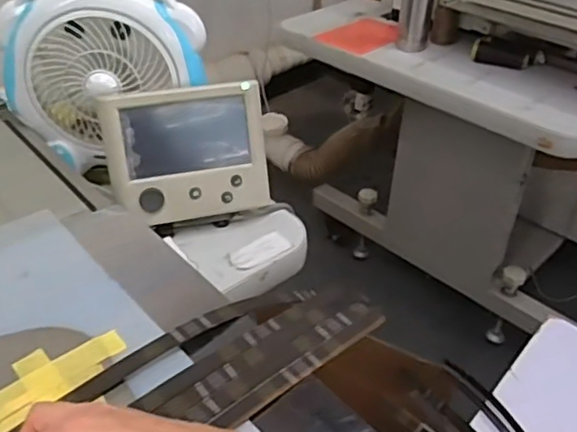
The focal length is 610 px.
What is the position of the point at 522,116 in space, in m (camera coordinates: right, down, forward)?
(0.426, -0.181, 1.103)

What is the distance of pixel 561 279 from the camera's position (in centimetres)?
183.0

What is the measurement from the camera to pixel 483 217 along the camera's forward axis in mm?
1508

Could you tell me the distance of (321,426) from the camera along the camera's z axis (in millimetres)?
447

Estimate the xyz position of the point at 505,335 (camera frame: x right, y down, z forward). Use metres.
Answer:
(0.582, 0.321, 1.620)

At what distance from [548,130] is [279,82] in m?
1.793

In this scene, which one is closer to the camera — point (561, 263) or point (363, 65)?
point (363, 65)

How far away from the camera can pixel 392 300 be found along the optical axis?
73.87 inches

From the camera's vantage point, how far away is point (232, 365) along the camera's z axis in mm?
476

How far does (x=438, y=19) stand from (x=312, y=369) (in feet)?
3.695

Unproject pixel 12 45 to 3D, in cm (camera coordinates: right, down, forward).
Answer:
(-33.9, -21.0, 74.5)

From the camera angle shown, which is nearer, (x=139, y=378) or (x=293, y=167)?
(x=139, y=378)

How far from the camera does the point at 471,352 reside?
68.39 inches

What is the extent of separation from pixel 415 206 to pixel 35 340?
1.302m

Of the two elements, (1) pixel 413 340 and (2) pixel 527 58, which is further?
(1) pixel 413 340

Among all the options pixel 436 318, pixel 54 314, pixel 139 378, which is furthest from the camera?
pixel 436 318

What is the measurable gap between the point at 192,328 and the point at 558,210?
61.66 inches

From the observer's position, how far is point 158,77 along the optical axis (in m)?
0.772

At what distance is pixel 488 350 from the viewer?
1679mm

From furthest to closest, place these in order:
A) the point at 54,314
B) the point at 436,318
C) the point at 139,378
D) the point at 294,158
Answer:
the point at 294,158 > the point at 436,318 > the point at 54,314 > the point at 139,378

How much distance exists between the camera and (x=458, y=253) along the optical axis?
5.323ft

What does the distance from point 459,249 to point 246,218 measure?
0.936 metres

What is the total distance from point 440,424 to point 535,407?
0.162 meters
